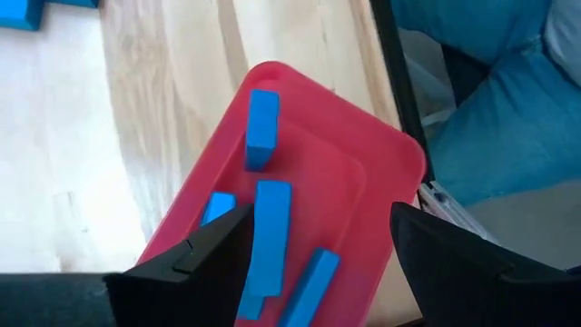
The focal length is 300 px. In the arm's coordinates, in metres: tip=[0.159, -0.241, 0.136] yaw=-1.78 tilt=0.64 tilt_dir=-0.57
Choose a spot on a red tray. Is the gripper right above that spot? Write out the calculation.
Red tray: at (372, 173)
Where the gripper would land: (274, 227)
Gap right in the image ~ 0.083 m
Gap up in the image ~ 0.044 m
Image right, in the arm's axes = (cos(yaw), sin(yaw)) = (cos(-1.78), sin(-1.78)) = (-0.208, -0.978)
Image up, in the arm's axes = (-sin(yaw), cos(yaw)) = (0.978, -0.208)
Move = gap right * image right + gap up * image up = 0.083 * (-0.208, -0.978) + 0.044 * (0.978, -0.208) = (0.026, -0.090) m
Target = tip + move = (0.159, -0.241) + (0.026, -0.090) = (0.185, -0.331) m
Distance to move = sqrt(0.026**2 + (-0.090)**2) = 0.094 m
Lined up (within 0.02 m)? 0.094 >= 0.02, so no
